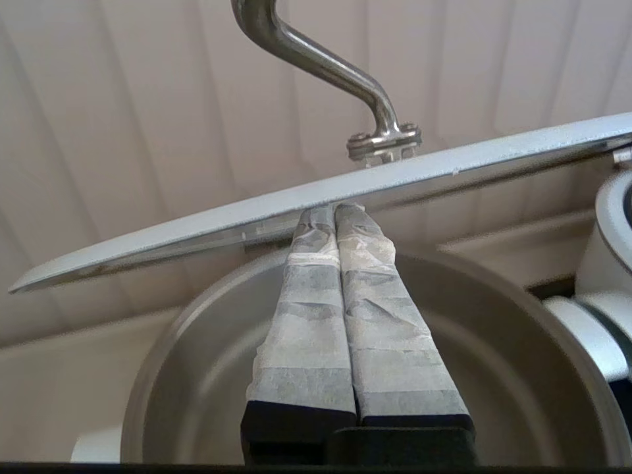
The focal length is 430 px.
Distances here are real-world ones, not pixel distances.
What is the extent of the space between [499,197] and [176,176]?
396 millimetres

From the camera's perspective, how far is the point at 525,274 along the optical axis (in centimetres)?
53.7

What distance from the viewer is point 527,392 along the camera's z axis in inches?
13.59

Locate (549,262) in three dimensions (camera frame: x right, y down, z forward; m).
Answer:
(0.291, 0.032, 0.550)

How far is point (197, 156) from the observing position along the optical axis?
41.7 centimetres

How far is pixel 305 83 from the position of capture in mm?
404

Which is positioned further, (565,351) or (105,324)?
(105,324)

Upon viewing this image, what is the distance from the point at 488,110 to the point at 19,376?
1.945ft

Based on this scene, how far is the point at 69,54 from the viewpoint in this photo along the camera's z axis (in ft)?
1.110

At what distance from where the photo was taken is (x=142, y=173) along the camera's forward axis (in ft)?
1.353

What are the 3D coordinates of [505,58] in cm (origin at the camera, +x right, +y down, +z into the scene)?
(19.1, -18.0, 44.4)

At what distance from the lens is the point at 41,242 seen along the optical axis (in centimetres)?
42.6

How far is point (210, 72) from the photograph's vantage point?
0.376m

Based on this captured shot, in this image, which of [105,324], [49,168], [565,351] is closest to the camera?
[565,351]

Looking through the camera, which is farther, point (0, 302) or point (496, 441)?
point (0, 302)

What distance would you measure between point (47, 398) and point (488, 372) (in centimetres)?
43.7

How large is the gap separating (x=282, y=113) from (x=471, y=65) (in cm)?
19.6
